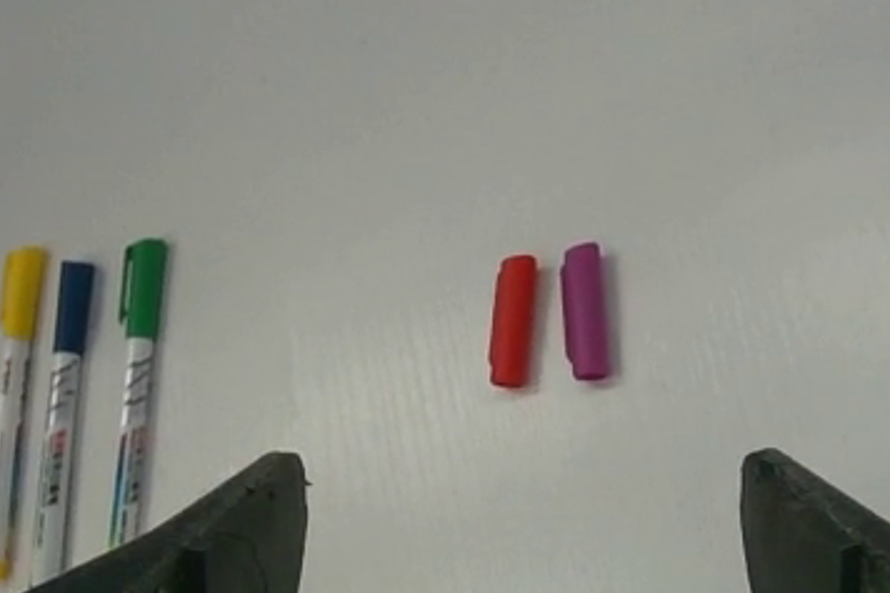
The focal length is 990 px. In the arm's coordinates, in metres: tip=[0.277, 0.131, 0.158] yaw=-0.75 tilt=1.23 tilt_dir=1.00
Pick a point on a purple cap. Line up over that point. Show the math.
Purple cap: pixel (581, 266)
Where the gripper would land: (754, 557)
Offset right in the image ≈ -0.044 m
Offset up in the image ≈ 0.090 m
Image right, in the arm's axes = (cos(yaw), sin(yaw)) = (cos(-0.75), sin(-0.75)) = (0.732, -0.682)
Image up, in the arm's axes = (-sin(yaw), cos(yaw)) = (0.682, 0.732)
Move = offset right × image right + offset up × image up = -0.044 × (0.732, -0.682) + 0.090 × (0.682, 0.732) = (0.029, 0.096) m
Goal = tip + move = (0.277, 0.131) + (0.029, 0.096) = (0.306, 0.227) m
Length of the move = √(0.029² + 0.096²) = 0.100 m
Lined up before moving (within 0.02 m)? 0.100 ≥ 0.02, so no
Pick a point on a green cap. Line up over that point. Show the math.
Green cap: pixel (143, 256)
Where the gripper would land: (754, 557)
Offset right in the image ≈ -0.228 m
Offset up in the image ≈ 0.126 m
Image right, in the arm's axes = (cos(yaw), sin(yaw)) = (cos(-0.75), sin(-0.75)) = (0.732, -0.682)
Image up, in the arm's axes = (-sin(yaw), cos(yaw)) = (0.682, 0.732)
Move = offset right × image right + offset up × image up = -0.228 × (0.732, -0.682) + 0.126 × (0.682, 0.732) = (-0.081, 0.248) m
Goal = tip + move = (0.277, 0.131) + (-0.081, 0.248) = (0.196, 0.379) m
Length of the move = √((-0.081)² + 0.248²) = 0.261 m
Lined up before moving (within 0.02 m)? 0.261 ≥ 0.02, so no
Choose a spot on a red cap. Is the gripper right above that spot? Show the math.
Red cap: pixel (521, 273)
Where the gripper would land: (754, 557)
Offset right in the image ≈ -0.065 m
Offset up in the image ≈ 0.091 m
Image right, in the arm's axes = (cos(yaw), sin(yaw)) = (cos(-0.75), sin(-0.75)) = (0.732, -0.682)
Image up, in the arm's axes = (-sin(yaw), cos(yaw)) = (0.682, 0.732)
Move = offset right × image right + offset up × image up = -0.065 × (0.732, -0.682) + 0.091 × (0.682, 0.732) = (0.014, 0.111) m
Goal = tip + move = (0.277, 0.131) + (0.014, 0.111) = (0.291, 0.242) m
Length of the move = √(0.014² + 0.111²) = 0.112 m
Lined up (within 0.02 m)? 0.112 ≥ 0.02, so no
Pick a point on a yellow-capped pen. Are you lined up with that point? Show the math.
Yellow-capped pen: pixel (26, 266)
Where the gripper would land: (754, 557)
Offset right in the image ≈ -0.298 m
Offset up in the image ≈ 0.134 m
Image right, in the arm's axes = (cos(yaw), sin(yaw)) = (cos(-0.75), sin(-0.75)) = (0.732, -0.682)
Image up, in the arm's axes = (-sin(yaw), cos(yaw)) = (0.682, 0.732)
Move = offset right × image right + offset up × image up = -0.298 × (0.732, -0.682) + 0.134 × (0.682, 0.732) = (-0.127, 0.301) m
Goal = tip + move = (0.277, 0.131) + (-0.127, 0.301) = (0.150, 0.432) m
Length of the move = √((-0.127)² + 0.301²) = 0.327 m
Lined up (within 0.02 m)? 0.327 ≥ 0.02, so no
